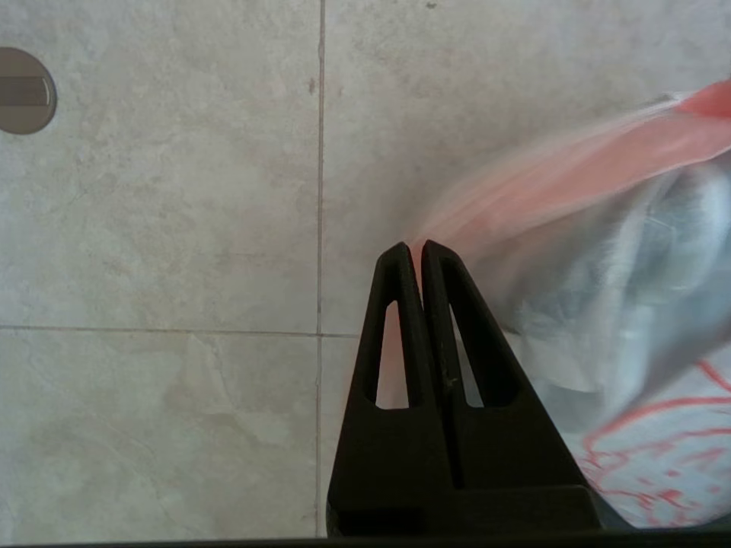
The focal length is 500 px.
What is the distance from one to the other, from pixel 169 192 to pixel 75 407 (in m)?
0.210

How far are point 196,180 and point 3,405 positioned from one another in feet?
0.863

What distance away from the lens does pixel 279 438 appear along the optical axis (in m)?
0.444

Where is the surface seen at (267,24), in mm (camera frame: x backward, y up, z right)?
(-364, 181, -71)

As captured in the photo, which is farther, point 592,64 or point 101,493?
point 101,493

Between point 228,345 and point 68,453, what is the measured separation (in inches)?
7.18

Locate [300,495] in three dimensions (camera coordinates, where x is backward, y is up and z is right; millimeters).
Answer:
(-458, -206, -61)

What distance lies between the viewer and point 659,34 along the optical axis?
0.359 metres

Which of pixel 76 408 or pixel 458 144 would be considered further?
pixel 76 408

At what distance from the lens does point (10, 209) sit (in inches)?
15.33

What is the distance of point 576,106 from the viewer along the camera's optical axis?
374 mm

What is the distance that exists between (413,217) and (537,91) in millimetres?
132

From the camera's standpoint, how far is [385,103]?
1.234ft

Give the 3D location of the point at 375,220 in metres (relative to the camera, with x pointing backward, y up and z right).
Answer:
(-0.397, 0.043, 0.007)

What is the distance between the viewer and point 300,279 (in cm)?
40.8

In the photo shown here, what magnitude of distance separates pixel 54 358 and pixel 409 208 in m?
0.322

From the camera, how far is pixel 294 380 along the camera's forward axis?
43.0 centimetres

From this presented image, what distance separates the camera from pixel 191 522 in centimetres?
46.7

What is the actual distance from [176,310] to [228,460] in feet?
0.484

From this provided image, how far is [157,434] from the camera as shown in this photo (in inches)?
17.44
